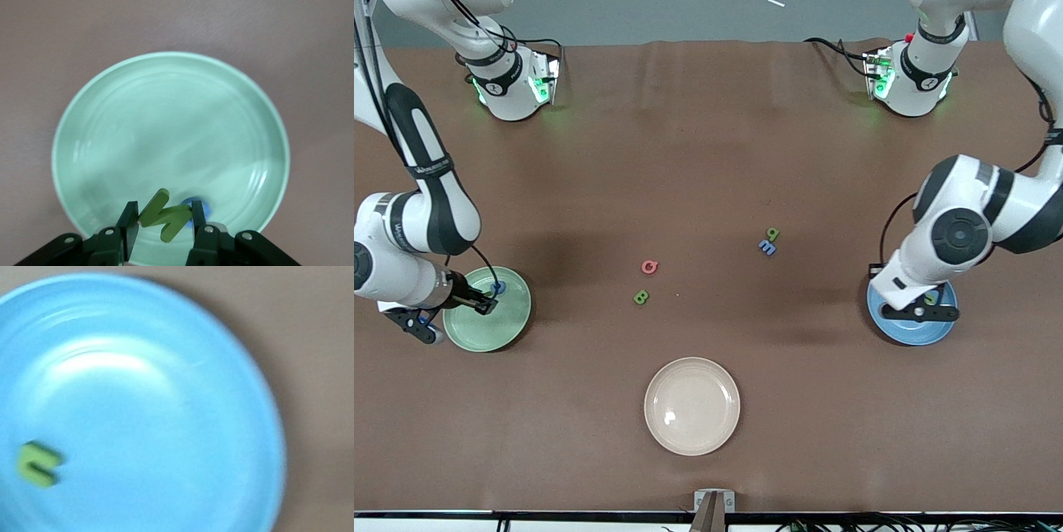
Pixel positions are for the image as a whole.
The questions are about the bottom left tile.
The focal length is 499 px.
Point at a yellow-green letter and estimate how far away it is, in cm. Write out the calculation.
Position in the image: (38, 465)
Opposite edges: (18, 458), (55, 469)
Size in the image = √((55 - 18)² + (469 - 458)²) = 39 px
True size ≈ 2.2 cm
Depth = focal length × true size / size in the image = 499 × 2.2 / 39 = 28.1 cm
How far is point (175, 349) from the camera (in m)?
0.269
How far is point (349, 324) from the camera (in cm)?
26.0
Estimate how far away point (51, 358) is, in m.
0.281
